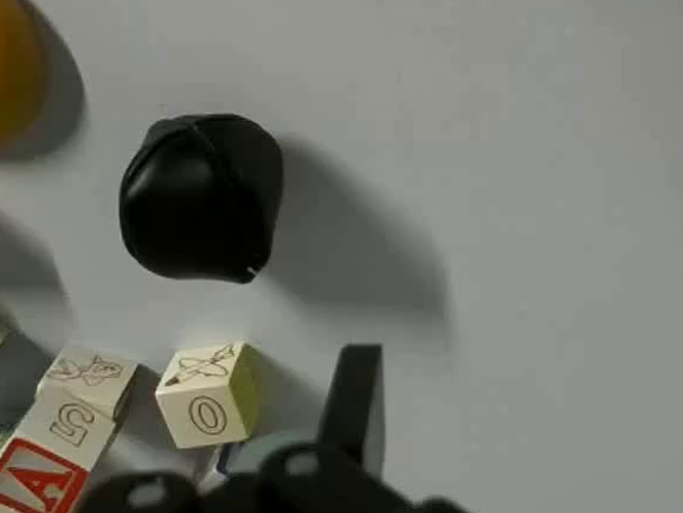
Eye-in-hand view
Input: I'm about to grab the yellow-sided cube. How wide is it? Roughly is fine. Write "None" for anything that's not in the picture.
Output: Around 4cm, I'd say.
